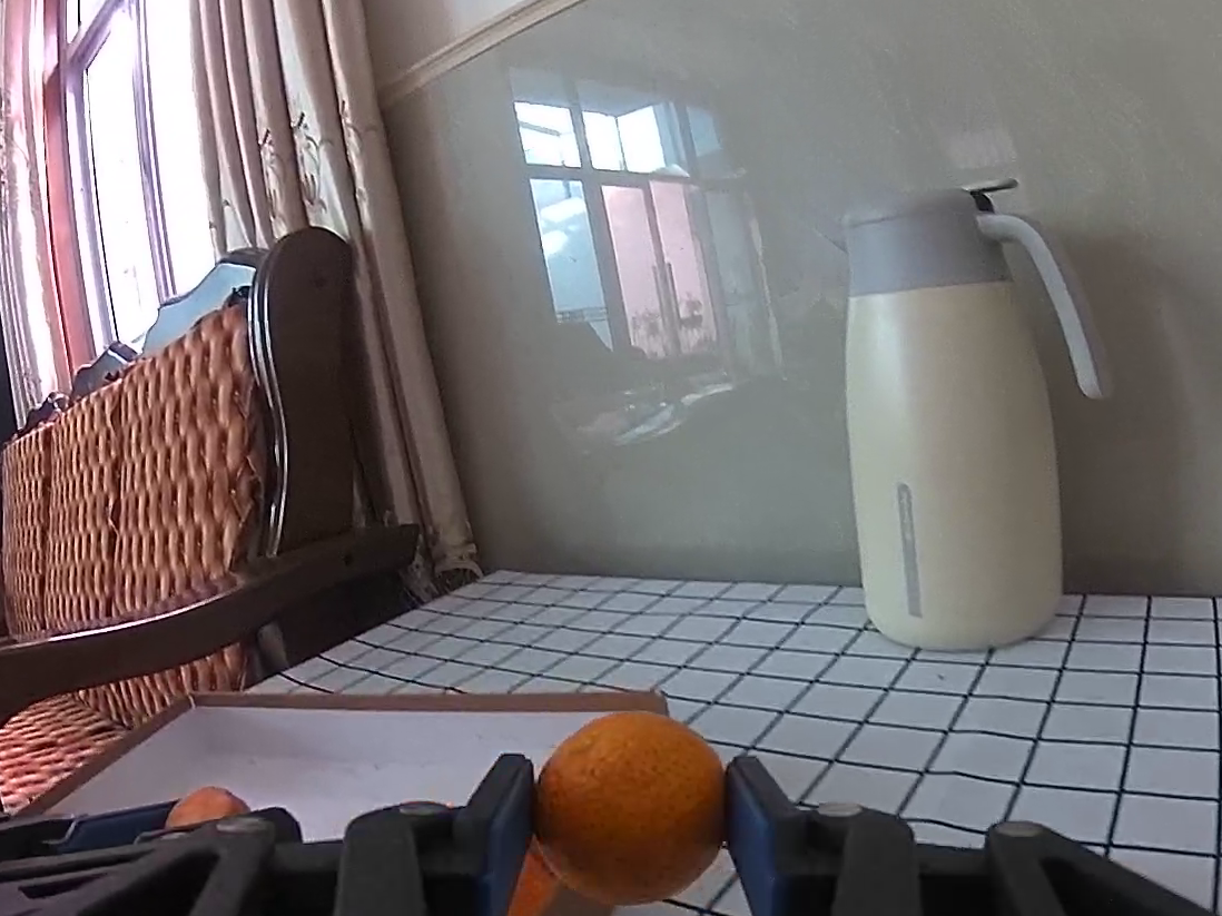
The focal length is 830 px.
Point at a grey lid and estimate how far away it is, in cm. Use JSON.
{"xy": [925, 240], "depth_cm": 41.6}
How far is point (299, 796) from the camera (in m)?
0.434
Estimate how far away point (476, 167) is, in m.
0.754
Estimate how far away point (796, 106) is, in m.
0.552
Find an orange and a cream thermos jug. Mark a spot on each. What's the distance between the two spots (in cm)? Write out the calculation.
Orange: pixel (628, 804), depth ≈ 12.6 cm
Cream thermos jug: pixel (949, 416), depth ≈ 43.5 cm
Offset across the image ≈ 21.7 cm
Depth offset = 43.5 − 12.6 = 30.9 cm
Total distance = √(offset across the image² + depth offset²) = √(21.7² + 30.9²) = 37.8 cm
